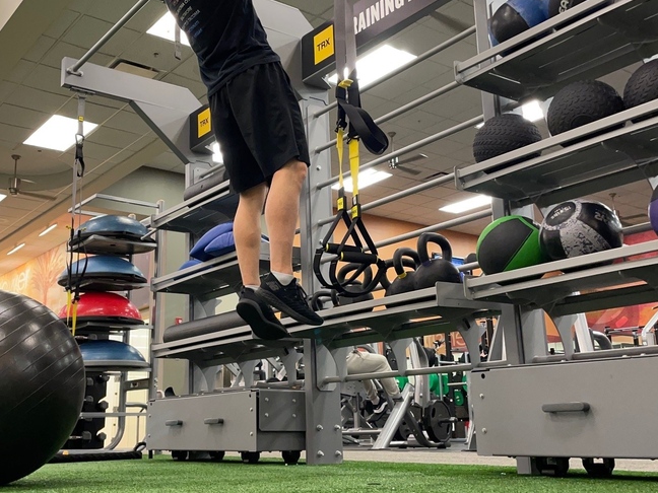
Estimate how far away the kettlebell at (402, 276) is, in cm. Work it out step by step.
Edge pixels: (407, 247), (399, 294)
True size ≈ 18.0 cm
Size in the image = √((407 − 399)² + (294 − 247)²) = 48 px
Focal length ≈ 710 px
Depth = focal length × true size ÷ size in the image = 710 × 18.0 ÷ 48 = 266.2 cm
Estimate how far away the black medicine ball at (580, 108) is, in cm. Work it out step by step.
Edge pixels: (546, 122), (620, 96)
True size ≈ 25.1 cm
Size in the image = √((620 − 546)² + (122 − 96)²) = 78 px
Depth = focal length × true size ÷ size in the image = 710 × 25.1 ÷ 78 = 228.5 cm
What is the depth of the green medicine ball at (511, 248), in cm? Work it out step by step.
Edge pixels: (476, 251), (540, 237)
True size ≈ 21.8 cm
Size in the image = √((540 − 476)² + (251 − 237)²) = 66 px
Depth = focal length × true size ÷ size in the image = 710 × 21.8 ÷ 66 = 234.5 cm
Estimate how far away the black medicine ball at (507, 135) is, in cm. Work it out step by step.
Edge pixels: (472, 150), (537, 127)
True size ≈ 24.2 cm
Size in the image = √((537 − 472)² + (150 − 127)²) = 69 px
Depth = focal length × true size ÷ size in the image = 710 × 24.2 ÷ 69 = 249.0 cm
